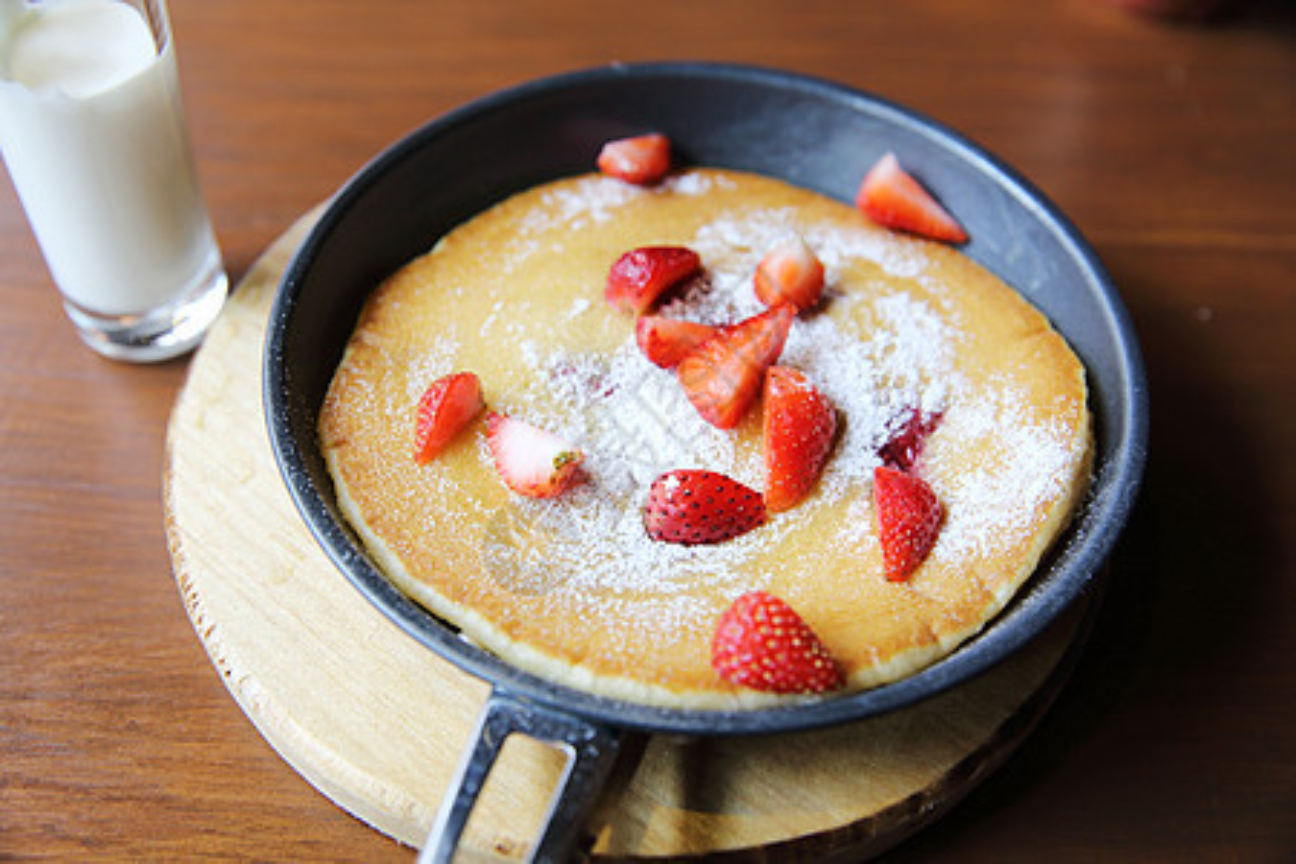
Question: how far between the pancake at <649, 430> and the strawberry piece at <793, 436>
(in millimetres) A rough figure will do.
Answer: 39mm.

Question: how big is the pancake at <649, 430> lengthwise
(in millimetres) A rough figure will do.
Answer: 190mm.

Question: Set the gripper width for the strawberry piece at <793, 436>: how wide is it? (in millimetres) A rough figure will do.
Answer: 16mm.

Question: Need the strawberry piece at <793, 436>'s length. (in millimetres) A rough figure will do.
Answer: 33mm.

